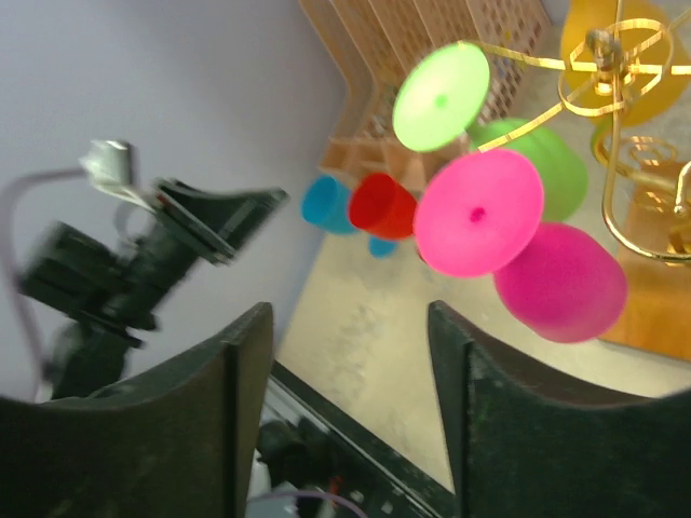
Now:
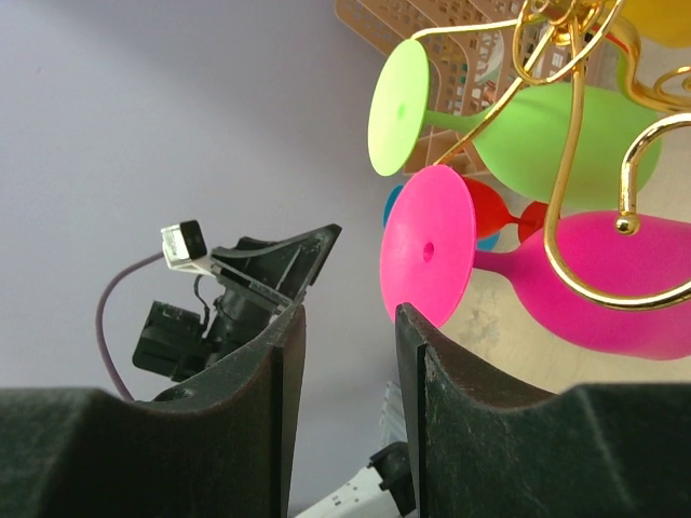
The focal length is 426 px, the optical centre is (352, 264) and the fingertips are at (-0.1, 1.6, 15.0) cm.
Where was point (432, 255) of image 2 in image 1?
[481, 218]
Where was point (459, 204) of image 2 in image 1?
[525, 181]
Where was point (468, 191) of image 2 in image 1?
[535, 172]
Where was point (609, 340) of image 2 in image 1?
[556, 322]
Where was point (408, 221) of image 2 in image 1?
[455, 187]
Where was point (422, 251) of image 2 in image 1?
[469, 214]
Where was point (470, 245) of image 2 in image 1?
[536, 215]
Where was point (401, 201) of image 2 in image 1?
[450, 170]
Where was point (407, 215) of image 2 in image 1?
[455, 182]
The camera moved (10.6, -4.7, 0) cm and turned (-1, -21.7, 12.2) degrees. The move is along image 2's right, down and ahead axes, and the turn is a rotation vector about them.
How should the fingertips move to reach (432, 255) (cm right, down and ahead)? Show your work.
Match in image 1: (481, 218)
Lens distortion: small
Without the rotation = (481, 218) rotated by (1, 21.7, -12.2) degrees = (673, 148)
Disparity in x = 673 - 432 = 241 px
Pixels from centre = 673 - 352 = 321 px
Depth = (focal length · move right - pixels from centre · move ahead) / disparity = (426 · 10.6 - 321 · 0) / 241 = (4515.6 - 0) / 241 = 4515.6 / 241 = 18.7 cm
Right of the camera = (x - centre x) · depth / focal length = (432 - 352) · 18.7 / 426 = 3.5 cm
Down from the camera = (y - centre y) · depth / focal length = (255 - 264) · 18.7 / 426 = -0.4 cm
Offset = (right, down, depth) - fingertips = (3.5, -0.4, 18.7) - (-0.1, 1.6, 15.0) = (3.6, -2.0, 3.7) cm
Would closing now pinch that exact spot? no
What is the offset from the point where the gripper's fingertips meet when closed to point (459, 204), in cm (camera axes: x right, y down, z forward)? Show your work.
Match in image 1: (525, 181)
Lens distortion: small
Without the rotation = (525, 181) rotated by (1, 21.7, -12.2) degrees = (728, 85)
Disparity in x = 728 - 459 = 269 px
Pixels from centre = 728 - 352 = 376 px
Depth = (focal length · move right - pixels from centre · move ahead) / disparity = (426 · 10.6 - 376 · 0) / 269 = (4515.6 - 0) / 269 = 4515.6 / 269 = 16.8 cm
Right of the camera = (x - centre x) · depth / focal length = (459 - 352) · 16.8 / 426 = 4.2 cm
Down from the camera = (y - centre y) · depth / focal length = (204 - 264) · 16.8 / 426 = -2.4 cm
Offset = (right, down, depth) - fingertips = (4.2, -2.4, 16.8) - (-0.1, 1.6, 15.0) = (4.3, -4.0, 1.8) cm
Would closing now pinch that exact spot? no
